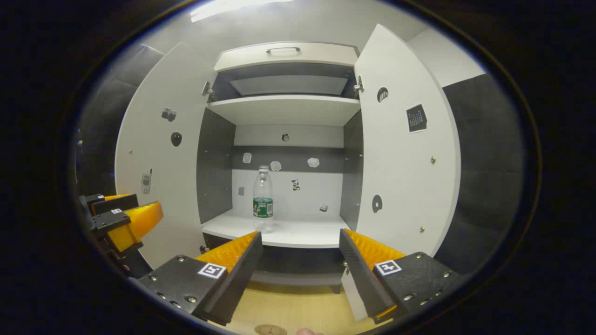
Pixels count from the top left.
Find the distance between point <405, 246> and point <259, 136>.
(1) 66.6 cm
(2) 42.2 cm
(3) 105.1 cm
1
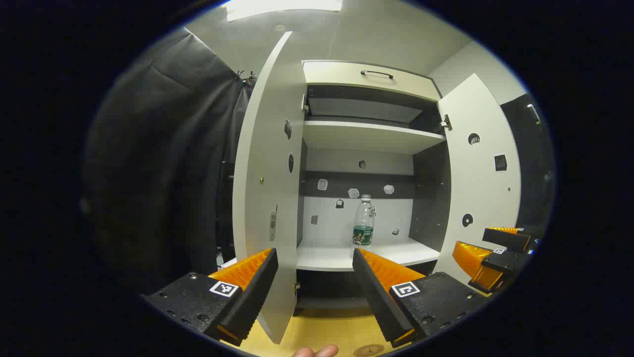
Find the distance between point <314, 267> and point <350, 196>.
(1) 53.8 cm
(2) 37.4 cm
2
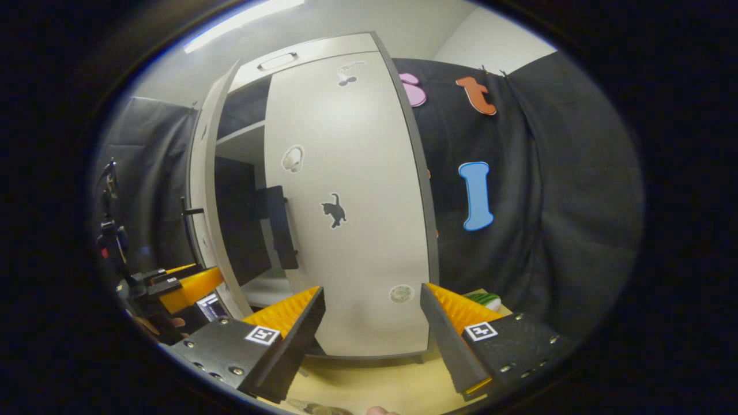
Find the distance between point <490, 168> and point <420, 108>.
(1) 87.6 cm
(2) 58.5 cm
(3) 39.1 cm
3
